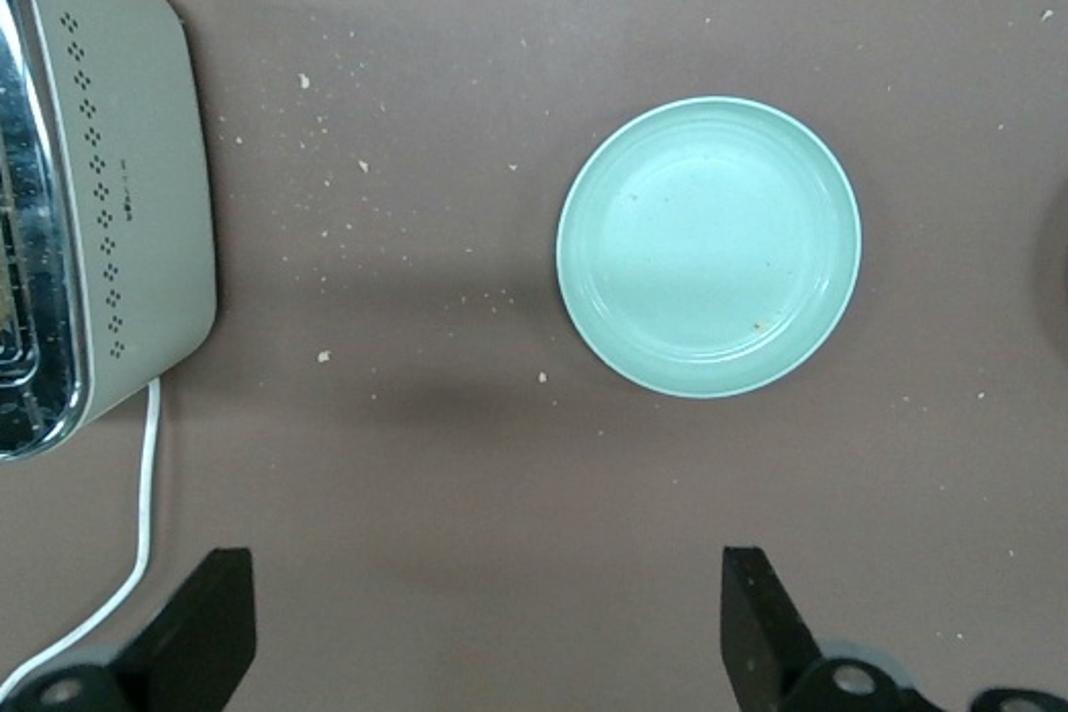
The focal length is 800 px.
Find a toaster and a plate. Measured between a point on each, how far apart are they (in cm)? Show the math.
Toaster: pixel (64, 52), depth ≈ 35.6 cm
Plate: pixel (708, 236), depth ≈ 53.0 cm
Gap in the image plane ≈ 33.7 cm
Depth gap = 53.0 − 35.6 = 17.4 cm
Distance = √(gap in the image plane² + depth gap²) = √(33.7² + 17.4²) = 37.9 cm
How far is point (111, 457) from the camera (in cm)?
55.7
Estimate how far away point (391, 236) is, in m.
0.533
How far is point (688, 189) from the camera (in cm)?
52.3
